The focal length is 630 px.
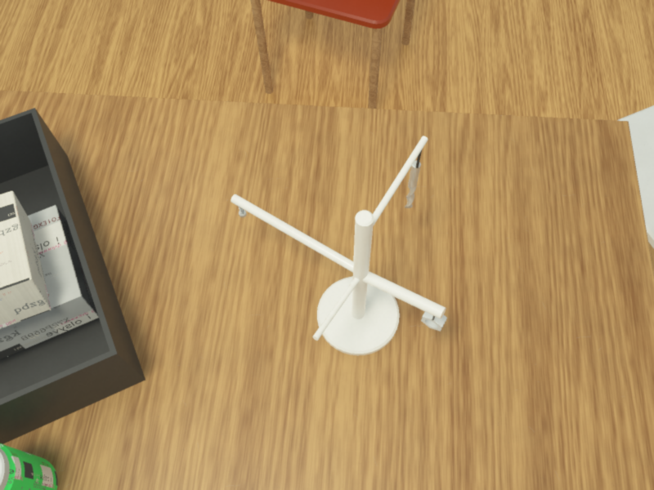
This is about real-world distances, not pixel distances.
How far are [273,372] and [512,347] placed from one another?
322mm

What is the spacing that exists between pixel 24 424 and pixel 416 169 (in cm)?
57.4

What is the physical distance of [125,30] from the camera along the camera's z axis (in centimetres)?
237.2

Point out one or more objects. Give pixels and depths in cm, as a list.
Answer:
- nut (435, 322): 73.9 cm

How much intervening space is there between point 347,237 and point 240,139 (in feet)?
0.804

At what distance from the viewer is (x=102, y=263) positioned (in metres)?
0.899

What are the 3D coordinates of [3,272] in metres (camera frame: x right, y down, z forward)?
(-0.380, 0.032, 0.742)

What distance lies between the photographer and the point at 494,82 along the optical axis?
2.224 meters

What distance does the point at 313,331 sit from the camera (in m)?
0.867

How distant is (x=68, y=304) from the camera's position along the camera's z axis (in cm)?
80.8

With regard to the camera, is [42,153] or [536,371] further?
[42,153]

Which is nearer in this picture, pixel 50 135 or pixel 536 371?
pixel 536 371

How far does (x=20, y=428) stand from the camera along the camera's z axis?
0.791 meters

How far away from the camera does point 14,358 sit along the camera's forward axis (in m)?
0.856

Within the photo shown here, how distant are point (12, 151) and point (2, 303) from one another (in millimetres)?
300

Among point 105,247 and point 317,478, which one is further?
point 105,247

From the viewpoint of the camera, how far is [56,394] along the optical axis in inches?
29.74

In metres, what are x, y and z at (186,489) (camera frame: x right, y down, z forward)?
(-0.173, 0.302, 0.779)
